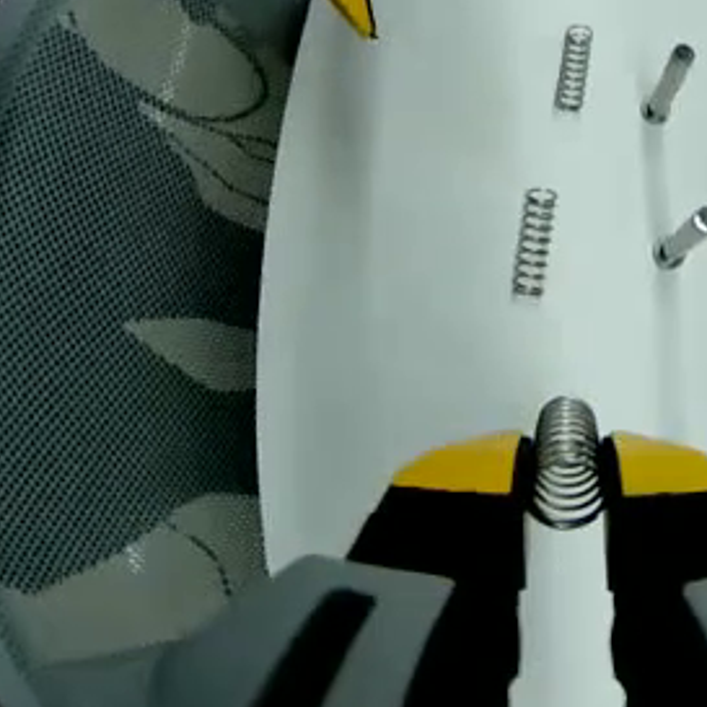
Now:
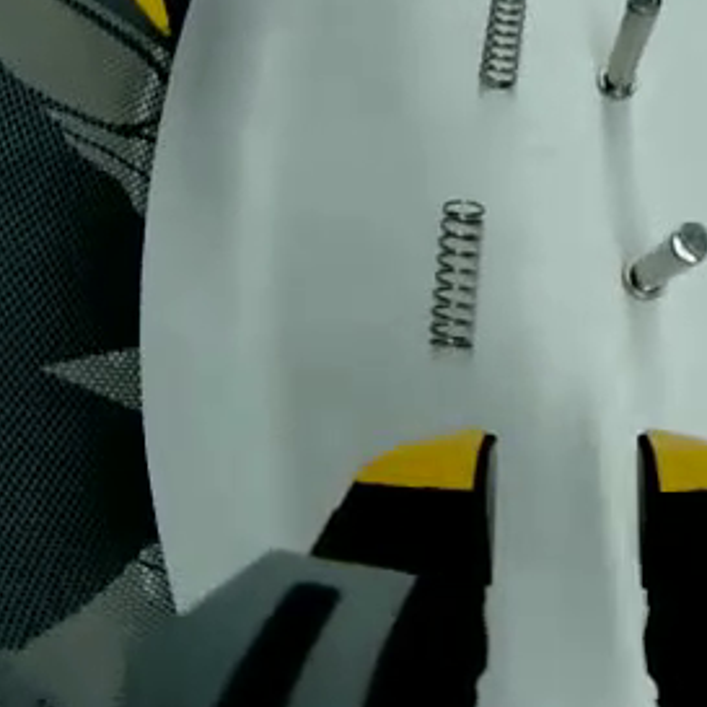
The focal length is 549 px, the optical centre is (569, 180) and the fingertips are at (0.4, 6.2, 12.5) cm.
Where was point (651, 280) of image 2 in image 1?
[675, 253]
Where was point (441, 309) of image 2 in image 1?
[521, 267]
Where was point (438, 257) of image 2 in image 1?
[521, 230]
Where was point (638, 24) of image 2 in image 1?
[676, 70]
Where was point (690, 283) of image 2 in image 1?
[701, 260]
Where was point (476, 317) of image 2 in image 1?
[546, 275]
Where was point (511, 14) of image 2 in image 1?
[579, 54]
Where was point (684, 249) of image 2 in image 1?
[702, 223]
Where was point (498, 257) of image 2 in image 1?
[564, 235]
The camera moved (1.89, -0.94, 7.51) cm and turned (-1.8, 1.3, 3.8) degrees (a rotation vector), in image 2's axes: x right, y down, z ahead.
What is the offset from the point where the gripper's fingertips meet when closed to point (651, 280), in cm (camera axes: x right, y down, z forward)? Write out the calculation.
Same point in image 1: (675, 253)
Lens distortion: small
With the camera's turn undone = (675, 253) rotated by (1.8, -1.3, -3.8) degrees = (666, 229)
Parallax in y = 229 - 280 = -51 px
Pixels from centre = 229 - 180 = 49 px
Depth = (focal length · move down - pixels from centre · move ahead) / parallax = (549 · (-0.94) - 49 · 7.51) / (-51) = (-516.06 - 367.99) / (-51) = -884.05 / (-51) = 17.3 cm
Right of the camera = (x - centre x) · depth / focal length = (651 - 569) · 17.3 / 549 = 2.6 cm
Down from the camera = (y - centre y) · depth / focal length = (280 - 180) · 17.3 / 549 = 3.2 cm
Offset = (right, down, depth) - fingertips = (2.6, 3.2, 17.3) - (0.4, 6.2, 12.5) = (2.2, -3.0, 4.8) cm
Is that point where the fingertips would close? no
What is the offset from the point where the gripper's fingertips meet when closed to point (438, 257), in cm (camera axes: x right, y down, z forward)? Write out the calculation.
Same point in image 1: (521, 230)
Lens distortion: small
With the camera's turn undone = (521, 230) rotated by (1.8, -1.3, -3.8) degrees = (511, 216)
Parallax in x = 511 - 438 = 73 px
Pixels from centre = 511 - 569 = -58 px
Depth = (focal length · move right - pixels from centre · move ahead) / parallax = (549 · 1.89 - (-58) · 7.51) / 73 = (1037.61 - (-435.58)) / 73 = 1473.19 / 73 = 20.2 cm
Right of the camera ≈ -5.0 cm
Down from the camera ≈ 2.9 cm
Offset = (right, down, depth) - fingertips = (-5.0, 2.9, 20.2) - (0.4, 6.2, 12.5) = (-5.4, -3.3, 7.7) cm
Is that point where the fingertips would close? no
